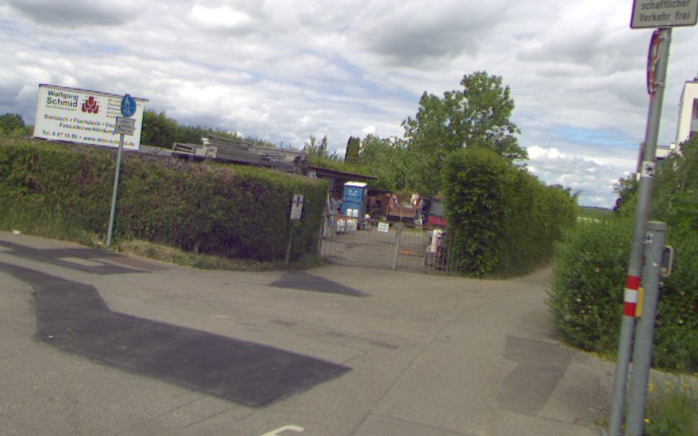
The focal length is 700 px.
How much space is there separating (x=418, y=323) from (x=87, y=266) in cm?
521

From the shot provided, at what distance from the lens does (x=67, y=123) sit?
55.1 ft

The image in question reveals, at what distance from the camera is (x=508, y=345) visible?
929 centimetres

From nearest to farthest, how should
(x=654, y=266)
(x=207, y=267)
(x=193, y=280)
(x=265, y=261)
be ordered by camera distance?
(x=654, y=266), (x=193, y=280), (x=207, y=267), (x=265, y=261)

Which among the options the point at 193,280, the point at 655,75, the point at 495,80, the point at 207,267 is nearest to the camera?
the point at 655,75

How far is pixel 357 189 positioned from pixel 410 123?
1823 cm

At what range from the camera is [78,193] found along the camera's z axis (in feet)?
44.2

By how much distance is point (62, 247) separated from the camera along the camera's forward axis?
12.3 m

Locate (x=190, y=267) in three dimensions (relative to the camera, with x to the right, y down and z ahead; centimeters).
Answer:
(-298, 91, 1297)

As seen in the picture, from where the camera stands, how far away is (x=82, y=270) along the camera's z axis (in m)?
10.2

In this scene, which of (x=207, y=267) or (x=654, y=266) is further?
(x=207, y=267)

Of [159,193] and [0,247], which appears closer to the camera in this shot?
[0,247]

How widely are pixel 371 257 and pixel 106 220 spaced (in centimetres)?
1288

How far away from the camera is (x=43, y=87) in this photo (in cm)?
1642

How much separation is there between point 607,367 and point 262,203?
8.10m

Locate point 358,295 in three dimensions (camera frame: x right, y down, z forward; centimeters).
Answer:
(12, 124, 1209)

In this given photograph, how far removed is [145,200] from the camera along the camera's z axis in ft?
43.3

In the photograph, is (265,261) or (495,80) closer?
(265,261)

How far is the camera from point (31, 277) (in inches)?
343

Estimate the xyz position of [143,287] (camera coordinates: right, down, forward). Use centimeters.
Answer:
(-277, 92, 930)

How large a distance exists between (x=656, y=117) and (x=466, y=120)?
52.5 meters

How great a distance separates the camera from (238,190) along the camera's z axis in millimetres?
14190

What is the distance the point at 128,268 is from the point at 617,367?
23.5 feet
